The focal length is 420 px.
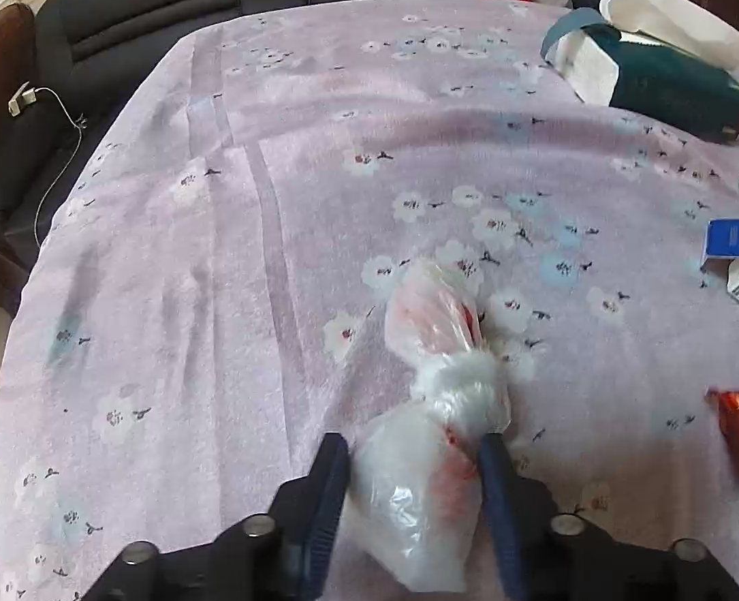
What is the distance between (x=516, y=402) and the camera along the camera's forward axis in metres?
0.147

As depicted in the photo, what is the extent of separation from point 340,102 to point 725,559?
33.2 cm

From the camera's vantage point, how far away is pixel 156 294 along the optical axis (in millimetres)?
187

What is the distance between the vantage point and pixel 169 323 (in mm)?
177

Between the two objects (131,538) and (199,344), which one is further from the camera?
(199,344)

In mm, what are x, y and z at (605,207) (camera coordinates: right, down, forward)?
(127, -54, 198)

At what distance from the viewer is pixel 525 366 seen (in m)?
0.155

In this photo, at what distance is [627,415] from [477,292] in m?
0.082

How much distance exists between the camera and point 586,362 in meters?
0.153

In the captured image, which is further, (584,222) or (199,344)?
(584,222)

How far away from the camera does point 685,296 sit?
0.544 ft

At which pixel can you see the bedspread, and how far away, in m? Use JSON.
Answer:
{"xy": [294, 210], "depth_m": 0.207}

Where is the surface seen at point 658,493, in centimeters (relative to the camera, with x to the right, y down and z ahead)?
(11.1, 7.3, 12.0)

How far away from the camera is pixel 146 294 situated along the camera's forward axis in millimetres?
187

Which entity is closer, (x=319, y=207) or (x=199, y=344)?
(x=199, y=344)

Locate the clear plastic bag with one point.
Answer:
(430, 421)

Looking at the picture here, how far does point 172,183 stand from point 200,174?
0.062 ft

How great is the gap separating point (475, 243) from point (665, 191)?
0.140 metres

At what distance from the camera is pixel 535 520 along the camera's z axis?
7.4 cm
